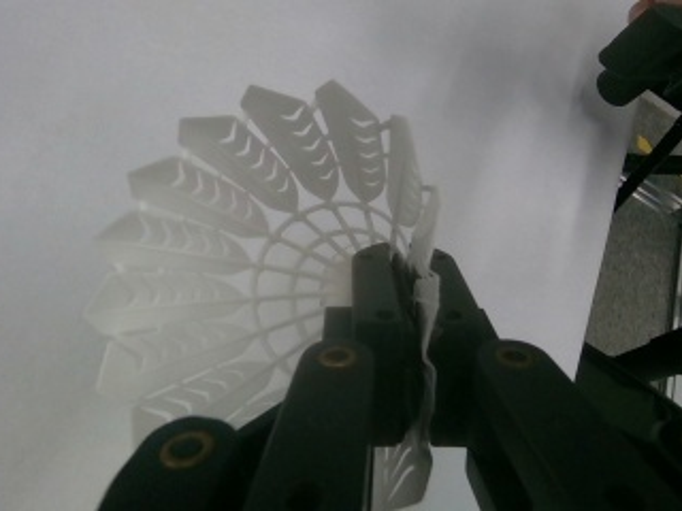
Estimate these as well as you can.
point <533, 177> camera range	0.25 metres.
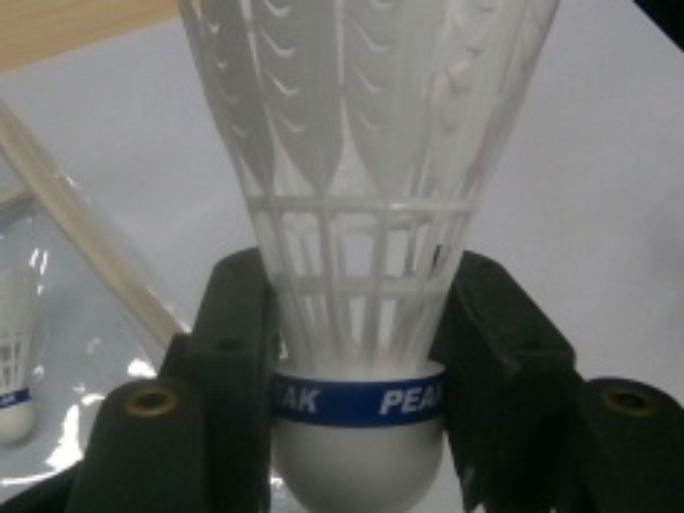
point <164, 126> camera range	0.40 metres.
